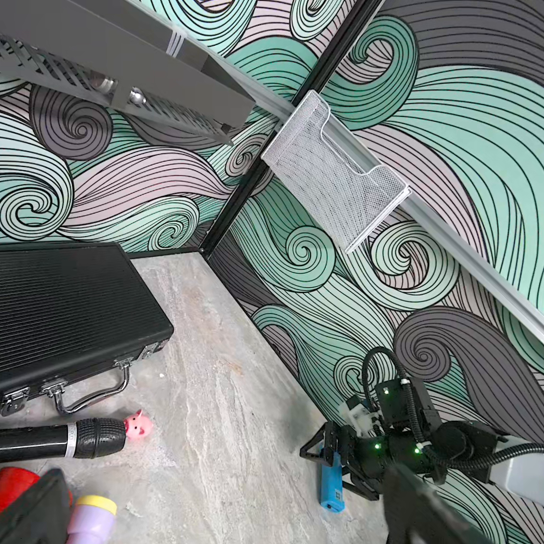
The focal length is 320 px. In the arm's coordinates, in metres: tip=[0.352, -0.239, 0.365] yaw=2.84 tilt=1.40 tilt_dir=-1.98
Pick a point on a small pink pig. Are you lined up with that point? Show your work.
Small pink pig: at (139, 426)
Going straight down, the gripper lands: below the image
Gap right in the image ~ 0.056 m
Gap up in the image ~ 0.196 m
Image right, in the arm's axes = (cos(yaw), sin(yaw)) = (cos(2.84), sin(2.84)) = (-0.955, 0.297)
Image up, in the arm's axes = (-sin(yaw), cos(yaw)) = (-0.297, -0.955)
Move = gap right * image right + gap up * image up = 0.056 * (-0.955, 0.297) + 0.196 * (-0.297, -0.955) = (-0.112, -0.171) m
Target = tip + move = (0.352, -0.239) + (-0.112, -0.171) = (0.240, -0.410) m
Distance to move = sqrt((-0.112)**2 + (-0.171)**2) = 0.204 m
Lined up (within 0.02 m)? 0.204 >= 0.02, so no
